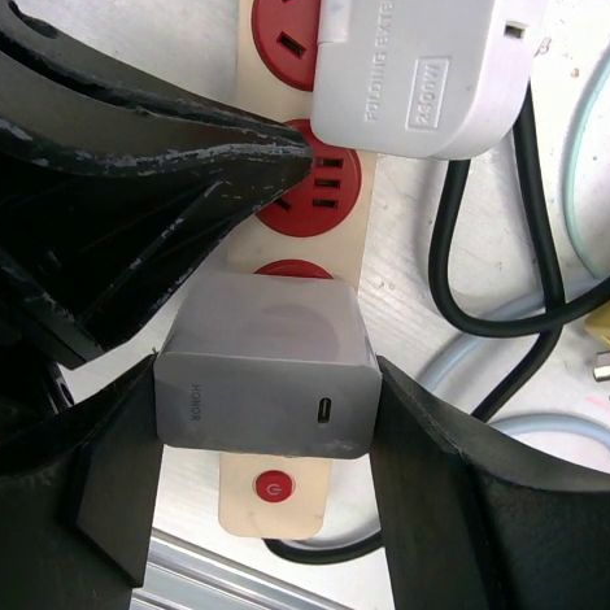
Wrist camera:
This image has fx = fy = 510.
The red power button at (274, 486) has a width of 0.015 metres.
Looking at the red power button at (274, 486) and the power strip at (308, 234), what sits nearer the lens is the power strip.
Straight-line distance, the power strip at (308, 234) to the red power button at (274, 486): 0.102 metres.
